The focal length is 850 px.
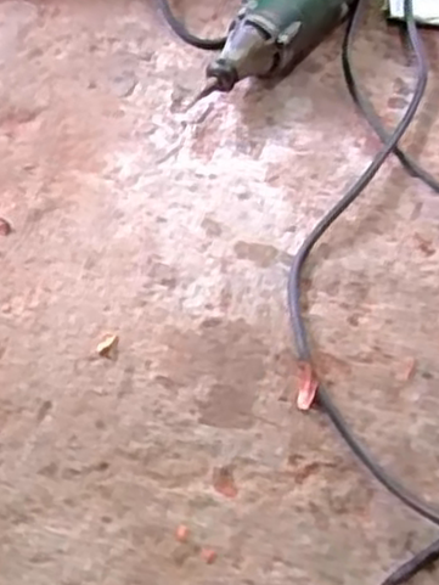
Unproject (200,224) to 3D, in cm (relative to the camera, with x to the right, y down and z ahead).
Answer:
(-1.4, -4.8, 58.5)

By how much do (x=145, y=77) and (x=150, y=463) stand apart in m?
0.31

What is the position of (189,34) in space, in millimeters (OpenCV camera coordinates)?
(-24, -210, 673)

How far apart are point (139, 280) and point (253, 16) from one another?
223mm

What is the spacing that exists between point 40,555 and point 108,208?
23.1cm

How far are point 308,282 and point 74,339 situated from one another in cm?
15.7

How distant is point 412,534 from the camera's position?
1.611 feet

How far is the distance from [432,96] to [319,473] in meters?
0.32

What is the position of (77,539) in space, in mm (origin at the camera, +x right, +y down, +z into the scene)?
(-78, 132, 472)

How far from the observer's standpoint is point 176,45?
668mm

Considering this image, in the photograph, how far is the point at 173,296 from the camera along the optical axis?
0.55 meters

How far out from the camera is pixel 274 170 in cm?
61.2

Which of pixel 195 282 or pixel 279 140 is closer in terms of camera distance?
pixel 195 282

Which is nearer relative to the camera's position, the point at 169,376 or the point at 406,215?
the point at 169,376

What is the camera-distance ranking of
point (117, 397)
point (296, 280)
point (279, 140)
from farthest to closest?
1. point (279, 140)
2. point (296, 280)
3. point (117, 397)

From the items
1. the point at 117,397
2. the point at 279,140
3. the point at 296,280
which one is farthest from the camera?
the point at 279,140

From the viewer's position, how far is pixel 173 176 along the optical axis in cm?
60.5

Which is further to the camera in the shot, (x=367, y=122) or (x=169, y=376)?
(x=367, y=122)

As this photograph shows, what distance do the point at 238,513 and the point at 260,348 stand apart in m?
0.10

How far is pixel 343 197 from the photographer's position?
23.72 inches

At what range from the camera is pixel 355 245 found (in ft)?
1.92

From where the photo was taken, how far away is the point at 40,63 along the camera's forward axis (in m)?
0.64

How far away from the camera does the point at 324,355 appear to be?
0.54 m
